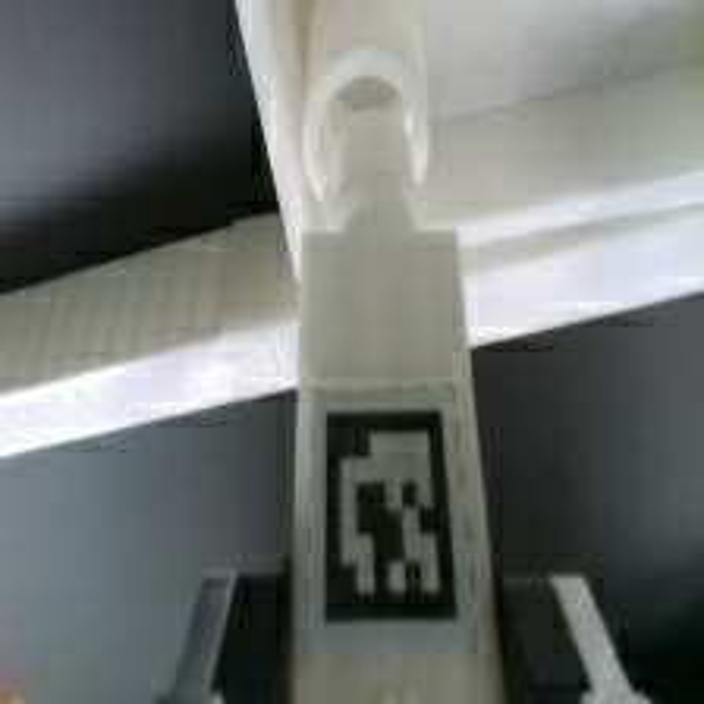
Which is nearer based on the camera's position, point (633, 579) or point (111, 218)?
point (111, 218)

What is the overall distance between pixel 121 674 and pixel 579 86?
1.319ft

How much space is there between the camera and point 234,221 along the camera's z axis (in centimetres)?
18.2

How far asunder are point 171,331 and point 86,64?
0.173 ft

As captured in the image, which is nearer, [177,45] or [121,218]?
[177,45]

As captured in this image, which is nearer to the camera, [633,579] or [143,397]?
[143,397]

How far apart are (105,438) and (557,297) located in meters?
0.212

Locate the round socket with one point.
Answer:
(369,133)

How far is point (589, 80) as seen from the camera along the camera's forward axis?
15.6cm

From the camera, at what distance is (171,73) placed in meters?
0.155

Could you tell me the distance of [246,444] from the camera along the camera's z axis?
0.251 m

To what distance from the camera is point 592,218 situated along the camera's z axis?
14.5 centimetres

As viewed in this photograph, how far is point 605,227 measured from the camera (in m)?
0.146

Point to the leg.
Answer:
(385, 378)

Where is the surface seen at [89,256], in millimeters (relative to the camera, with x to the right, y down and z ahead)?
(-101, -19, 189)

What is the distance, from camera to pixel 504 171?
0.502 feet

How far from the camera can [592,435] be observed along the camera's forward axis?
0.816 feet

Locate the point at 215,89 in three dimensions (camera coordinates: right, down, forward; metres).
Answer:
(-0.045, -0.046, 0.158)

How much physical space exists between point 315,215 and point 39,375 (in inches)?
4.32
